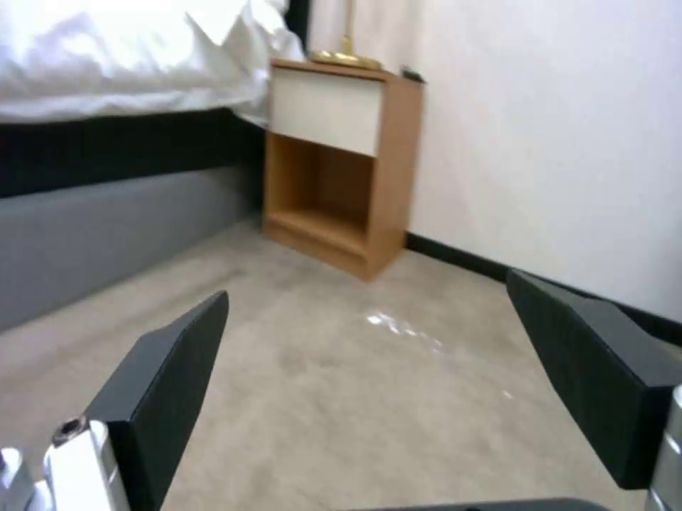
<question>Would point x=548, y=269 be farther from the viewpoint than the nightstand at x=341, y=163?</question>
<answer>no</answer>
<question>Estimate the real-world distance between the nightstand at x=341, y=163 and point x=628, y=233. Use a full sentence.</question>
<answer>As the crow flies, the nightstand at x=341, y=163 to point x=628, y=233 is 891 mm.</answer>
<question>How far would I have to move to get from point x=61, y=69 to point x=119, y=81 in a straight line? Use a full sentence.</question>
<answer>A string stretched from point x=61, y=69 to point x=119, y=81 would measure 102 mm.</answer>
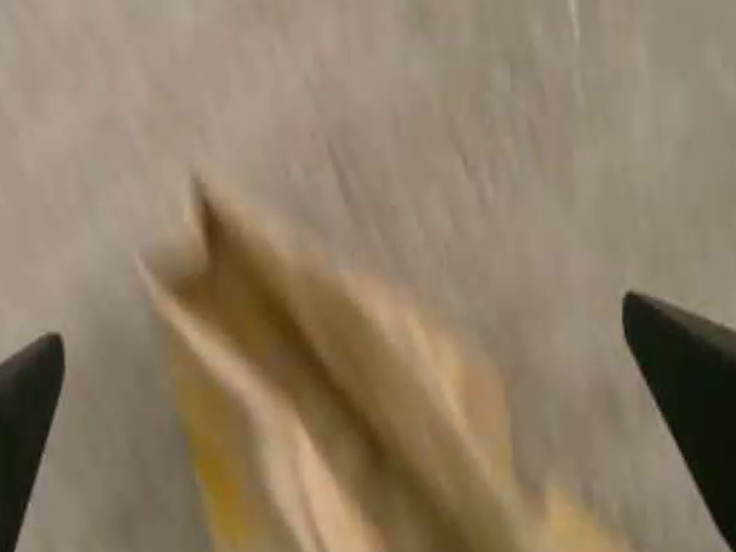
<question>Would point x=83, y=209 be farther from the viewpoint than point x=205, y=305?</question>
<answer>yes</answer>
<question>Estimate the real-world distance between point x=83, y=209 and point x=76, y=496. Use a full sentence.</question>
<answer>As the crow flies, point x=83, y=209 to point x=76, y=496 is 55 mm.</answer>
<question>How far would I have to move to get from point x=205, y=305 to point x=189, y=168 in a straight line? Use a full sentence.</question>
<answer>A string stretched from point x=205, y=305 to point x=189, y=168 would measure 46 mm.</answer>
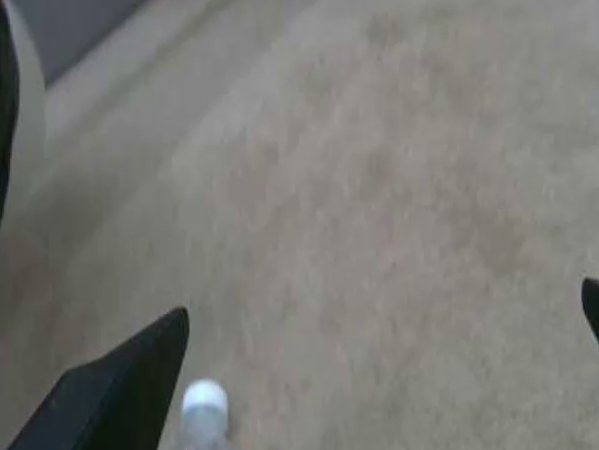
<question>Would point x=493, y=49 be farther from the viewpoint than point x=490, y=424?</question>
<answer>yes</answer>
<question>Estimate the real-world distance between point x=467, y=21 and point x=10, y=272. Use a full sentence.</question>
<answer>As the crow flies, point x=467, y=21 to point x=10, y=272 is 575 mm.</answer>
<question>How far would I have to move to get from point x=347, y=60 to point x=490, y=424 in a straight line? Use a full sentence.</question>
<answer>A string stretched from point x=347, y=60 to point x=490, y=424 would measure 421 mm.</answer>
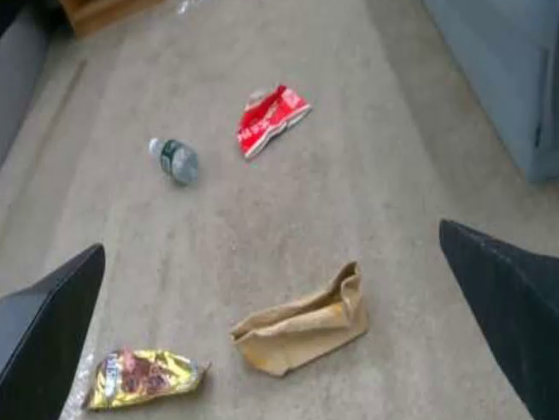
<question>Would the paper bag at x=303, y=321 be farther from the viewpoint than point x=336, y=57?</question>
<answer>no</answer>
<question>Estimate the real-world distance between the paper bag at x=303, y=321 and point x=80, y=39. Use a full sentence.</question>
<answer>As the crow flies, the paper bag at x=303, y=321 to point x=80, y=39 is 1509 mm.</answer>
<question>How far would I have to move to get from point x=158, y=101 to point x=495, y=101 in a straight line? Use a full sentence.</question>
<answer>A string stretched from point x=158, y=101 to point x=495, y=101 would measure 815 mm.</answer>
